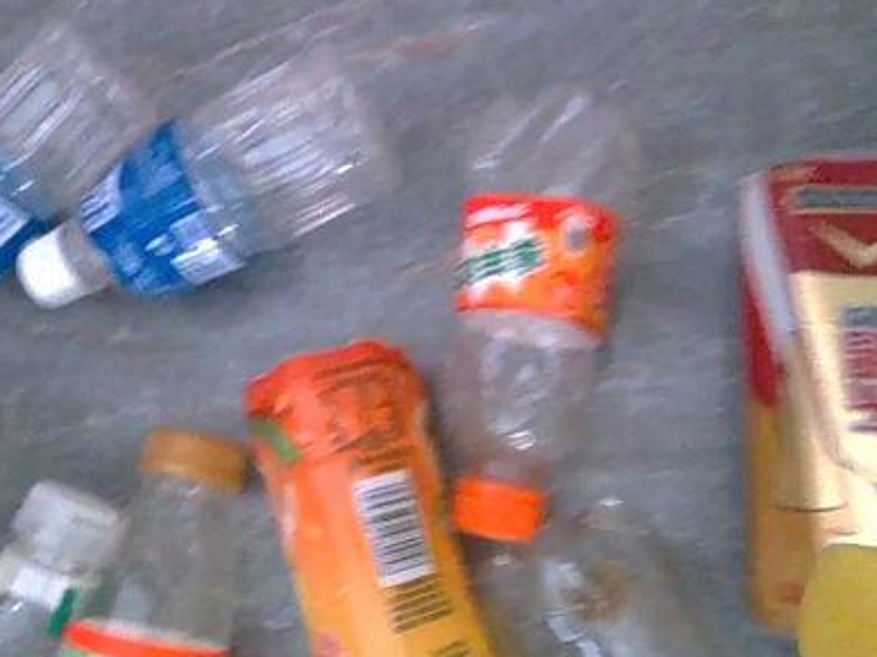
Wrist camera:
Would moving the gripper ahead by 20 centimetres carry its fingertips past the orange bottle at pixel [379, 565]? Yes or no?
yes

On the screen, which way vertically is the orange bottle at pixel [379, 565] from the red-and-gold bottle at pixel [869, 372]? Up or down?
down

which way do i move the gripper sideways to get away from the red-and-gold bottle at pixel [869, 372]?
left

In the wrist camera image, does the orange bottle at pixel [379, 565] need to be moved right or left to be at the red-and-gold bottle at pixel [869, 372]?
right

